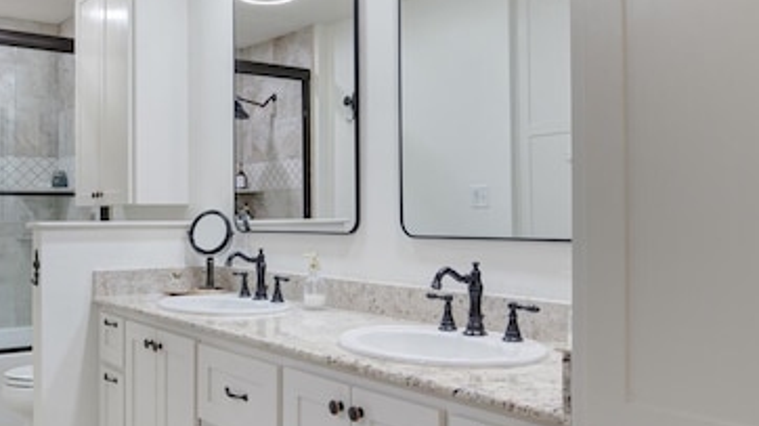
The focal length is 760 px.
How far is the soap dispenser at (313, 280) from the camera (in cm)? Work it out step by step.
Opposite edges: (314, 253), (314, 309)
True span ≈ 19.1 cm
Span in pixels = 309 - 253 = 56 px
Distance = focal length × true span / span in pixels = 760 × 19.1 / 56 = 259.2 cm
